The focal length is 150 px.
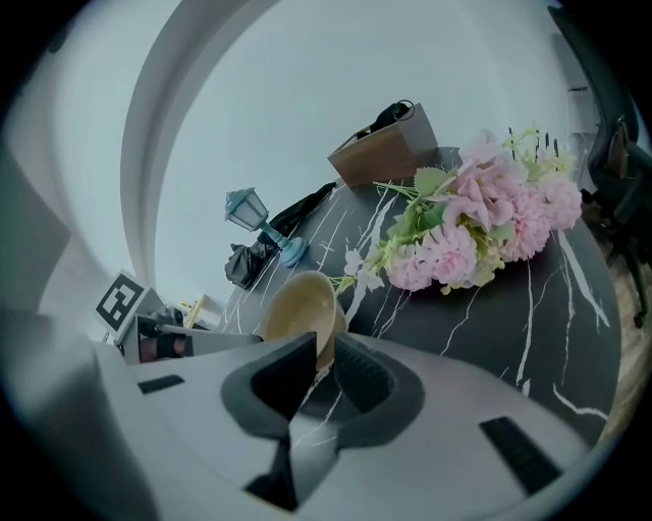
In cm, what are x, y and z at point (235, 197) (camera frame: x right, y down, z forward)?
(-16.2, -10.7, 24.3)

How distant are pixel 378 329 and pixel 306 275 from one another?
0.096 m

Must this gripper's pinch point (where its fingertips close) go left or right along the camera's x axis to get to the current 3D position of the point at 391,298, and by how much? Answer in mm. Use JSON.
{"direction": "right", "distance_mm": 72}

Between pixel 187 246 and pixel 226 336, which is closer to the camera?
pixel 226 336

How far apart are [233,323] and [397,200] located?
47.6cm

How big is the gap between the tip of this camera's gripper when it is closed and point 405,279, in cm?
8.0

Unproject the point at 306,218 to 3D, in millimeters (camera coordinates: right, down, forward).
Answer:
(-61, -120, 459)

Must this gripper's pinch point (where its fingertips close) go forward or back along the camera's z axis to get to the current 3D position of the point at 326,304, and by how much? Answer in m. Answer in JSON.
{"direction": "forward", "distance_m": 0.076}

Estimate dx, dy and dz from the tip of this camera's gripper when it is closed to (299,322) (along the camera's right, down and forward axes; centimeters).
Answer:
(-2.8, 3.1, 8.4)

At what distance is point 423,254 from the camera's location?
9.9 centimetres

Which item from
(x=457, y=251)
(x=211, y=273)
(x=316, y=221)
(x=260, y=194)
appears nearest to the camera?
(x=457, y=251)

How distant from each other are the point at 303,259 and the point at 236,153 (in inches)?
19.99

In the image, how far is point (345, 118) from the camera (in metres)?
0.381

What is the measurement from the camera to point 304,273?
17.7cm

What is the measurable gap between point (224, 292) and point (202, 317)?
1421mm

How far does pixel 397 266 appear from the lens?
0.377 feet

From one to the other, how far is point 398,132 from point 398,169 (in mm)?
68

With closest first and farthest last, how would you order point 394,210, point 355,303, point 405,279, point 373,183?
point 405,279, point 355,303, point 394,210, point 373,183

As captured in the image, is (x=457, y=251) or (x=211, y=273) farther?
(x=211, y=273)

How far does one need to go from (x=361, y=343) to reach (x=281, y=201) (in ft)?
2.071

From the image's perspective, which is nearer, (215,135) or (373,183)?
(373,183)

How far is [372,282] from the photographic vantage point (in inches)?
5.00

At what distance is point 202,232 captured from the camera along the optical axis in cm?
74.4

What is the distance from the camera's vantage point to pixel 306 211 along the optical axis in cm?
46.6

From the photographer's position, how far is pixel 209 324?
6.771 feet

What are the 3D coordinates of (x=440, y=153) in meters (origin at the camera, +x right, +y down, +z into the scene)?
(0.215, -0.197, 0.217)

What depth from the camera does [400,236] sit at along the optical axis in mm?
119
